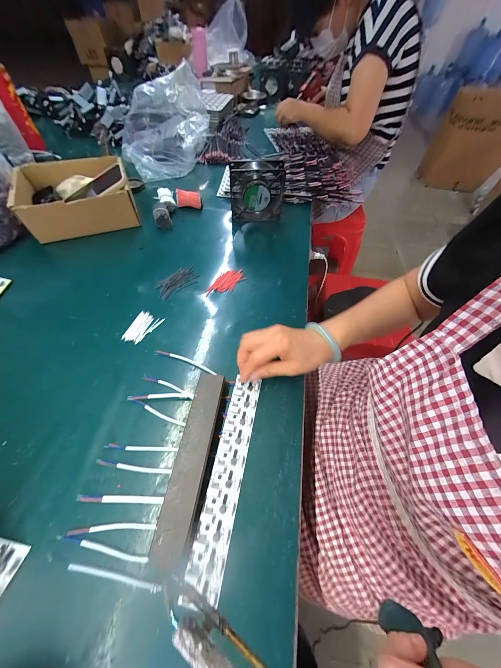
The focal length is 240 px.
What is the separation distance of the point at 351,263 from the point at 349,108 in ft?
1.95

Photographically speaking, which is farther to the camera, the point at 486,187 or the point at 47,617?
the point at 486,187

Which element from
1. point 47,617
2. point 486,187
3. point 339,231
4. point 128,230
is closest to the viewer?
point 47,617

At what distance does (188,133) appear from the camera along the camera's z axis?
623 mm

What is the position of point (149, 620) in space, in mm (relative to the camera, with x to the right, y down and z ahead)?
(-94, 268, 219)

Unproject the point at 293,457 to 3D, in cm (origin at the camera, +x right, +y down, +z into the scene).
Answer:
(5.5, 16.0, 30.3)

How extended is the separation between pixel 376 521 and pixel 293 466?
0.422 ft

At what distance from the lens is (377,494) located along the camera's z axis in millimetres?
302

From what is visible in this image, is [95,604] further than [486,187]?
No

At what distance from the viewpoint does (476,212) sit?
1783 millimetres

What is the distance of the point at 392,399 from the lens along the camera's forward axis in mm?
257

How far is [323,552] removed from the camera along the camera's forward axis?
324mm

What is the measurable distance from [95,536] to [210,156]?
0.95m

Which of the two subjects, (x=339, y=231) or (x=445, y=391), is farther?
(x=339, y=231)

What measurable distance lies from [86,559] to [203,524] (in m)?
0.12

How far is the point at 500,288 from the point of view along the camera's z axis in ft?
0.60

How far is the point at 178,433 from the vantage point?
310 mm

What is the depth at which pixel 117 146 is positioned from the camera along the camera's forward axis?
2.714 feet

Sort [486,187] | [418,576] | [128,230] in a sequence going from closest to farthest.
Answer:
[418,576] < [128,230] < [486,187]

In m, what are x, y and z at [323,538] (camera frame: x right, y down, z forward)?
(0.101, 0.282, 0.324)

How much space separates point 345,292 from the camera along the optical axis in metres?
0.72

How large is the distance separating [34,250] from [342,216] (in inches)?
42.74

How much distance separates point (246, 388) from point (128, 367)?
0.18 meters
